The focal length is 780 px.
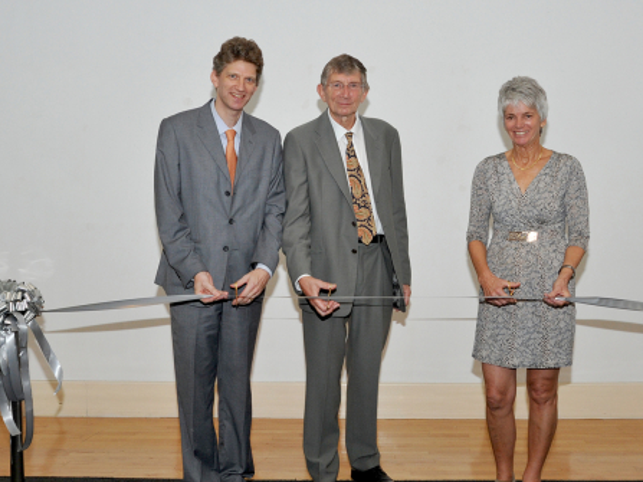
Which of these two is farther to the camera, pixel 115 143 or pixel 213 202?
pixel 115 143

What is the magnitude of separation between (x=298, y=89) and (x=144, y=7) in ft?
3.32

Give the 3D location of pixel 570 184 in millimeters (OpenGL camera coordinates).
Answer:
(1009, 228, -3127)

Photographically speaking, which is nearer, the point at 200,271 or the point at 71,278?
the point at 200,271

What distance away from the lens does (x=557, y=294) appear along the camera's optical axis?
3.03 metres

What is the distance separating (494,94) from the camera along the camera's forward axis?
4.58m

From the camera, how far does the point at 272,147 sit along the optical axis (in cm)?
326

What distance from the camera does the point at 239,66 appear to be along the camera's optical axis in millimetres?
3084

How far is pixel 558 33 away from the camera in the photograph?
14.8 ft

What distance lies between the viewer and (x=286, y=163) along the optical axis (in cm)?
333

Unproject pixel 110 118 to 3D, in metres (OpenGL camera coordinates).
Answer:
(-1.25, 0.73, -4.73)

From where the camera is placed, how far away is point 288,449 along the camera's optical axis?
4.13 metres

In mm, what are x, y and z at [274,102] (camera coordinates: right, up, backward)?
(-281, 823, -4689)

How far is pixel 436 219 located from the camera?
467 cm

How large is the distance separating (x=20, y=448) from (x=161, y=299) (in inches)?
29.5

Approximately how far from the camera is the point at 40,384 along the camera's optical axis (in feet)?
15.9

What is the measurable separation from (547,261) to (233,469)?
1538mm

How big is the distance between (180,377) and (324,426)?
2.12 feet

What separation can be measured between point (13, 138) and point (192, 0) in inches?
52.9

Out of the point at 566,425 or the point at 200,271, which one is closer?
the point at 200,271

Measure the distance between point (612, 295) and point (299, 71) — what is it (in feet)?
7.54
